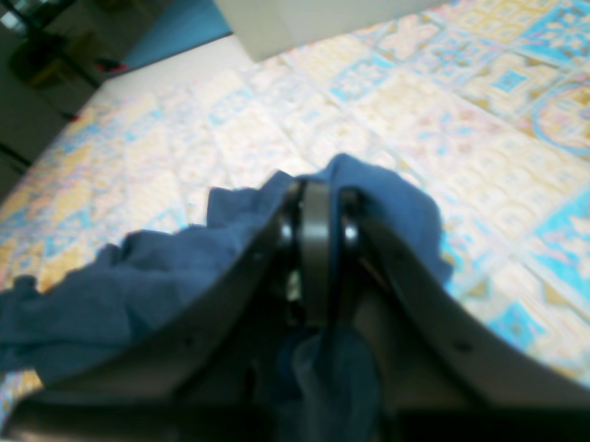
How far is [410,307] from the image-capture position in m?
0.07

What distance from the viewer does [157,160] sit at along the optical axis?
0.60m

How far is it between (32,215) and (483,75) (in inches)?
32.10

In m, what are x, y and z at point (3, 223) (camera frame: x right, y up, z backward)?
(-0.598, -0.006, -0.746)

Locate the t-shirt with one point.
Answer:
[116,294]

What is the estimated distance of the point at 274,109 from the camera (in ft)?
1.71

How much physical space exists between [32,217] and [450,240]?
2.507 ft

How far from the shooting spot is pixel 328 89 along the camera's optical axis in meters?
0.48

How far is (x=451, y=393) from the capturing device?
51 millimetres

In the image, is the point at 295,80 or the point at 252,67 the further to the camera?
the point at 252,67

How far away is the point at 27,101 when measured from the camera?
209.4 centimetres

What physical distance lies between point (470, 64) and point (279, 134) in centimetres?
25.7

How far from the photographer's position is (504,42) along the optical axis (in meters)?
0.37

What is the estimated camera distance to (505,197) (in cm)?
27.5

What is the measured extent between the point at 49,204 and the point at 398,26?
0.71 metres

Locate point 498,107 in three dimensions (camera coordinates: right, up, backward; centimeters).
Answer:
(20.9, 11.7, -32.8)

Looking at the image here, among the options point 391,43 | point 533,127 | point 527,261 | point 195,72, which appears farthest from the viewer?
point 195,72

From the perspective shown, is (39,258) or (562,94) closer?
(562,94)
